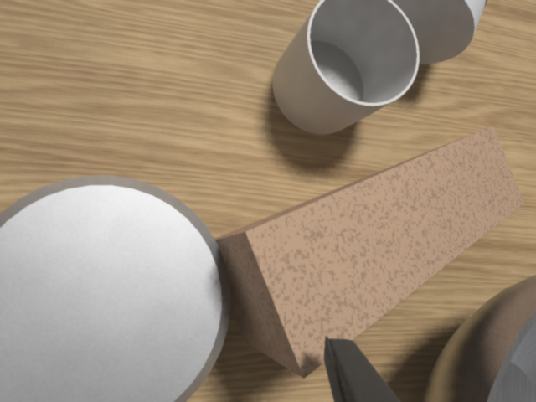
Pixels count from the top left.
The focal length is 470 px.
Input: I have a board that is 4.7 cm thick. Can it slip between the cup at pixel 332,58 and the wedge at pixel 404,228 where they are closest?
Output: nope
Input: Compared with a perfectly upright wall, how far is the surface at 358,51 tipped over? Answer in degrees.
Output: 2 degrees
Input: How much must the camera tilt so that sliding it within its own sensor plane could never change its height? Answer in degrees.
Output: 19 degrees
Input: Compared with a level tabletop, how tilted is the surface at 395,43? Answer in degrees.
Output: 89 degrees
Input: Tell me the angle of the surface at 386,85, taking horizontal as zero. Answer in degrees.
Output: 89 degrees
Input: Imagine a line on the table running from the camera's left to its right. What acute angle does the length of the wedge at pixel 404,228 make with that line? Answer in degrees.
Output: 23 degrees
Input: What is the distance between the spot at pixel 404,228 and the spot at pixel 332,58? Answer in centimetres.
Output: 9.0 cm
